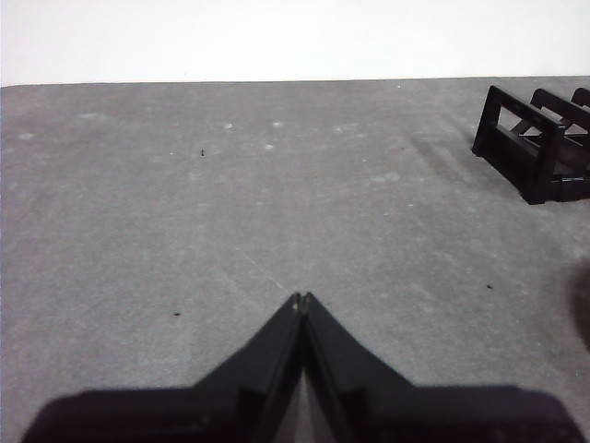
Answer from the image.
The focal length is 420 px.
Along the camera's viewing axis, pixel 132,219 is 0.362 m out.
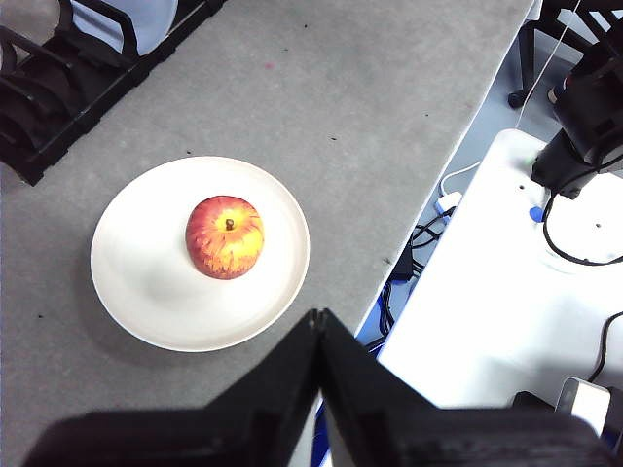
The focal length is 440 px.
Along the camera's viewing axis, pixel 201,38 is 0.567 m out.
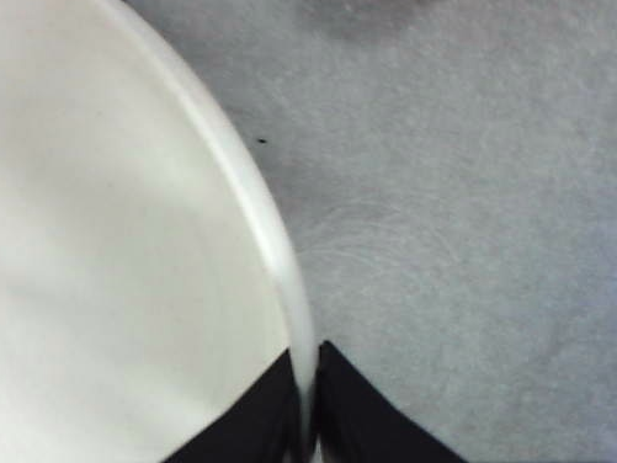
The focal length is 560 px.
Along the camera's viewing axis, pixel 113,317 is 0.168 m out.
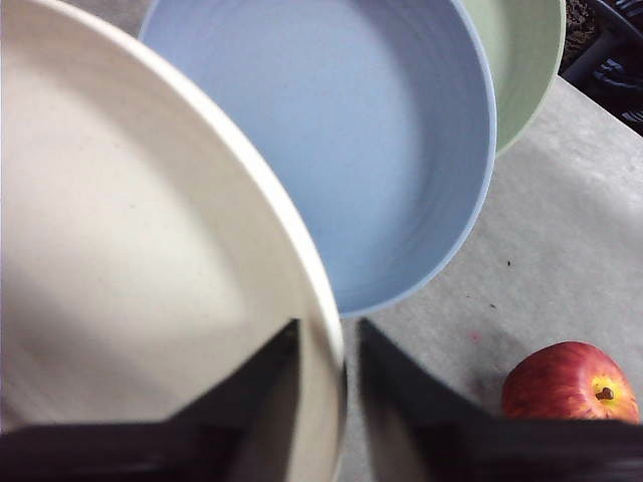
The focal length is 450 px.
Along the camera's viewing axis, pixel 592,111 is 0.615 m out.
